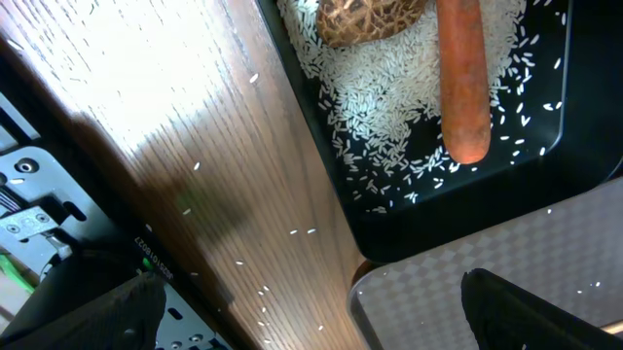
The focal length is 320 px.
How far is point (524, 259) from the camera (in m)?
0.305
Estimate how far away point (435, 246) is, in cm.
22.9
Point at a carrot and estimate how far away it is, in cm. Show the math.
Location: (465, 129)
Opposite edges: (441, 82), (486, 80)
Size in pixels = √((486 - 441)² + (82 - 80)²) = 45 px
Actual size ≈ 2.5 cm
Distance from the camera = focal length × actual size / size in pixels = 320 × 2.5 / 45 = 17.8 cm
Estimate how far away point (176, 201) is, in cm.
22.7
